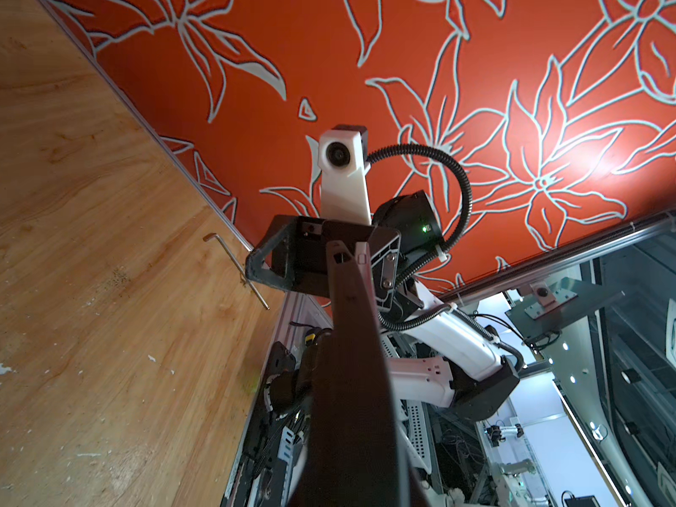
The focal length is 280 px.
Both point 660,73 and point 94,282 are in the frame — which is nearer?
point 94,282

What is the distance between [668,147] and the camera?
0.55 m

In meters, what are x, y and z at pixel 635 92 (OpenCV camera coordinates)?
(0.565, -0.285, 0.501)

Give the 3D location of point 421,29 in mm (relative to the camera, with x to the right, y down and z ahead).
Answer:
(146, -365, 476)

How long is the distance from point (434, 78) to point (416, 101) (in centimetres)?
4.6

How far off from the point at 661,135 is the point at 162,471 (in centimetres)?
99.9

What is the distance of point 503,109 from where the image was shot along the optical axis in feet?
1.75

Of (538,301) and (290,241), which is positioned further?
(538,301)

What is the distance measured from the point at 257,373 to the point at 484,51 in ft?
2.23

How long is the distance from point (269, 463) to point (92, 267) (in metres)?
0.38

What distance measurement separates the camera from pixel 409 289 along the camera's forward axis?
38.3 centimetres

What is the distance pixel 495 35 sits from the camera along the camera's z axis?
0.47m

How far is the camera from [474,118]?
1.794 ft

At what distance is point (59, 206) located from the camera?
0.36m

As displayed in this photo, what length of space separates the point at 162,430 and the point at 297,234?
29.6 cm

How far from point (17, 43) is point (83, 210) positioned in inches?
8.82

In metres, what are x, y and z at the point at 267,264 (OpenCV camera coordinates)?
(-0.062, 0.008, 0.257)

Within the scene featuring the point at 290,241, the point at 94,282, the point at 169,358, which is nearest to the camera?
the point at 290,241

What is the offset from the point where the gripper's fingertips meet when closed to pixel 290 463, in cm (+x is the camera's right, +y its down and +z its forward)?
(-8.7, 30.2, 43.0)

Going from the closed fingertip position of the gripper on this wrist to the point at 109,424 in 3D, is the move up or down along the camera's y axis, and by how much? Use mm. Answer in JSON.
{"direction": "down", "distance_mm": 124}

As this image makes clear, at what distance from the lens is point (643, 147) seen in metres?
0.55

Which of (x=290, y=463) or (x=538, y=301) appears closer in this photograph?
(x=290, y=463)

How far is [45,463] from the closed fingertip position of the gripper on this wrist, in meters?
0.35

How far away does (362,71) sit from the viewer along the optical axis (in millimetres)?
518

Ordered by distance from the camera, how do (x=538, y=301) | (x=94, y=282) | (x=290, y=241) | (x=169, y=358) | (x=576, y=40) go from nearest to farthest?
(x=290, y=241) → (x=94, y=282) → (x=169, y=358) → (x=576, y=40) → (x=538, y=301)

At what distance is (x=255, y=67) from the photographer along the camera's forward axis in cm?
52.9

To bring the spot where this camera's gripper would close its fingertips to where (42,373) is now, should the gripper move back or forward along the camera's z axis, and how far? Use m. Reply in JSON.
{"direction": "forward", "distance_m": 0.200}
